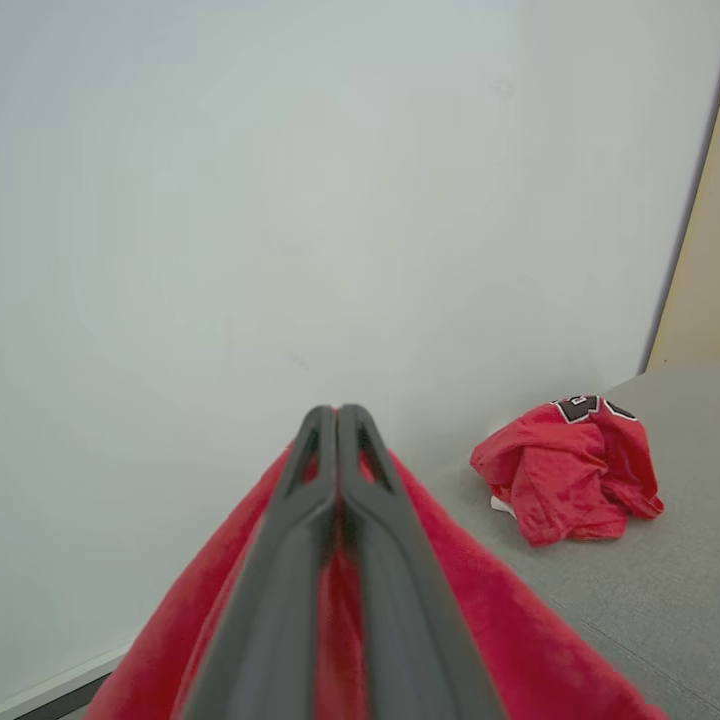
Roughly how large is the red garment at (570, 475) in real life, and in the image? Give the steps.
Actual span ≈ 15.4 cm
Edge pixels: (512, 508), (645, 434)
Span in the image = sqrt((645 - 512)^2 + (508 - 434)^2) = 152 px
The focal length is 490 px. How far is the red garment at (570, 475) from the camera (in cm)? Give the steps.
Depth = focal length * actual span / span in the image = 490 * 15.4 / 152 = 49.6 cm
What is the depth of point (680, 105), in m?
1.151
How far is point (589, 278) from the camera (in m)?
1.149
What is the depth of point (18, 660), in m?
0.576
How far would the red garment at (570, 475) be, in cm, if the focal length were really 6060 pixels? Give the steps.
Depth = focal length * actual span / span in the image = 6060 * 15.4 / 152 = 614.0 cm
